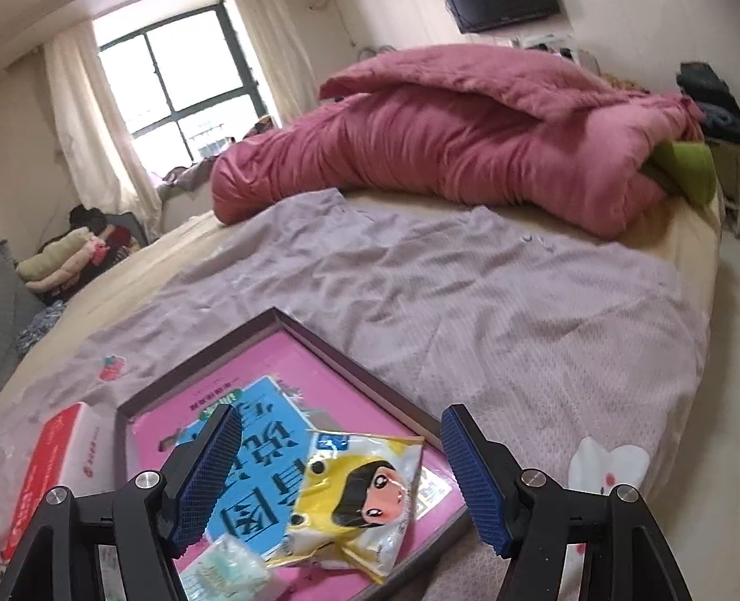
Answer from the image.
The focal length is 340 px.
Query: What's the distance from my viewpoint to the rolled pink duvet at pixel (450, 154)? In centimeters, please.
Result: 52 cm or so.
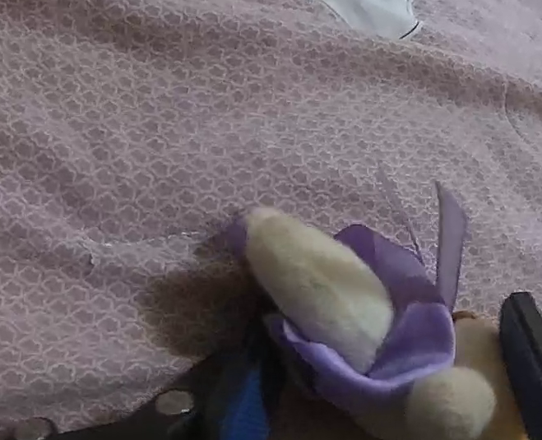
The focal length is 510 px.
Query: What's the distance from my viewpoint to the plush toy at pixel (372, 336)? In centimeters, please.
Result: 10 cm or so.
